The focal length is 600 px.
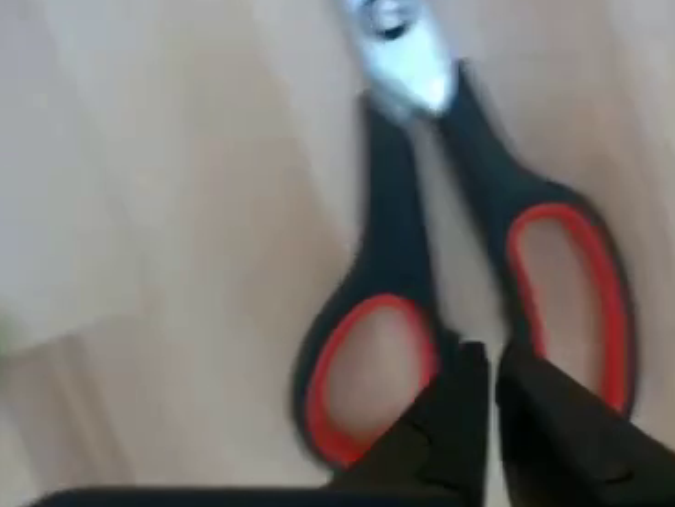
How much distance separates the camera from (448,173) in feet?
0.466

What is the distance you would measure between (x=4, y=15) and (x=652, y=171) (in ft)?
0.498

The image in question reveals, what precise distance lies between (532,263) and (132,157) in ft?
0.317

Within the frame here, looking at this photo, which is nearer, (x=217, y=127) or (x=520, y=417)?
(x=520, y=417)

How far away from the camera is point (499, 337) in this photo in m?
0.146

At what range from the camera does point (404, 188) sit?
0.141 meters

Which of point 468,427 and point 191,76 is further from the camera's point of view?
point 191,76

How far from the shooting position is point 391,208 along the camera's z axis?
0.140 meters

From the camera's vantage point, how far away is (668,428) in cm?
14.8

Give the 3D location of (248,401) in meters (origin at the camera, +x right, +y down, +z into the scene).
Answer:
(-0.021, 0.036, 0.150)

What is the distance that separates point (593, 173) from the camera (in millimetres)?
141

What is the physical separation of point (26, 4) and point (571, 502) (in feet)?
0.476

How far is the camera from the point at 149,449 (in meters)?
0.152

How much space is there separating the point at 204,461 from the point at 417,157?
0.090 meters

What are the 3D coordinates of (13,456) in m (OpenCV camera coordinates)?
(-0.075, 0.048, 0.153)

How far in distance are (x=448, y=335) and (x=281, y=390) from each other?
4.3 cm

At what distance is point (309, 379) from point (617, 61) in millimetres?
107

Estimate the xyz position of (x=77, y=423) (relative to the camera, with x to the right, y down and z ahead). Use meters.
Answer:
(-0.060, 0.040, 0.151)

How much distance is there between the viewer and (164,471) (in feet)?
0.500

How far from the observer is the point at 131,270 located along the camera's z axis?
0.482 ft
